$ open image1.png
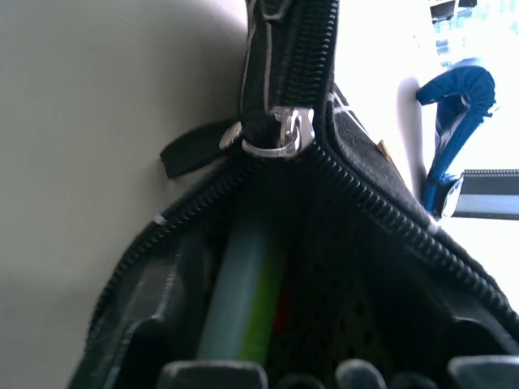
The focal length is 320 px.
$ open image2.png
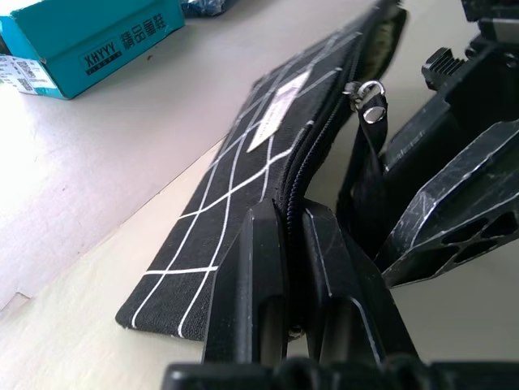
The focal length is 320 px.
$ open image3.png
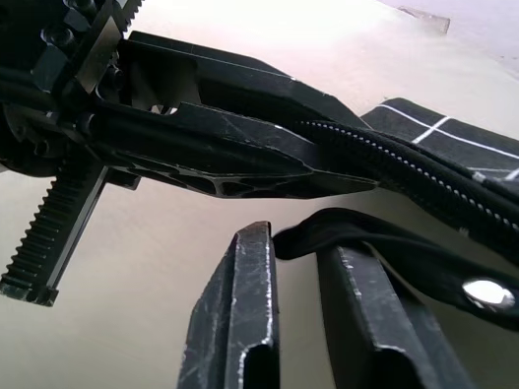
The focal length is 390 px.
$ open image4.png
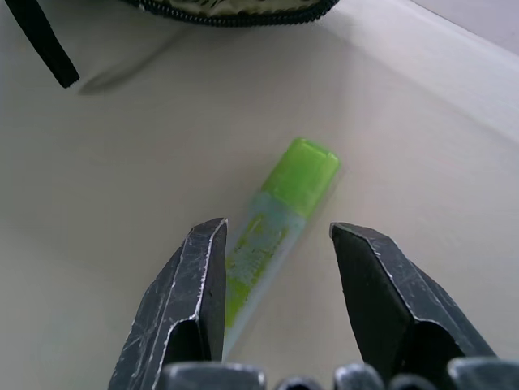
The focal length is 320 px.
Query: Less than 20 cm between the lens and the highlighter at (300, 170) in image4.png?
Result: yes
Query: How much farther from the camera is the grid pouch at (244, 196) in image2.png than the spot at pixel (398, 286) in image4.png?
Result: 7.5 cm
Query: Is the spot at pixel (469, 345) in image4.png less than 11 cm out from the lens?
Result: yes
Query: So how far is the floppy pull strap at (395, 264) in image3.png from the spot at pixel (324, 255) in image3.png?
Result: roughly 1.4 cm
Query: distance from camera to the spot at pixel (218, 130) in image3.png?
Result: roughly 9.3 cm
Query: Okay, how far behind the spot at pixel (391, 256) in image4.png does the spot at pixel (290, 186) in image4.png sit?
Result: roughly 8.2 cm
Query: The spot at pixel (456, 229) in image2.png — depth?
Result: roughly 7.8 cm
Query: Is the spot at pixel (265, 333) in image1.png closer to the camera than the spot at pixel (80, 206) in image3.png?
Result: yes
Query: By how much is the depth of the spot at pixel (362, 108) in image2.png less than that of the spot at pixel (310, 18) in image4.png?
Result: 6.0 cm
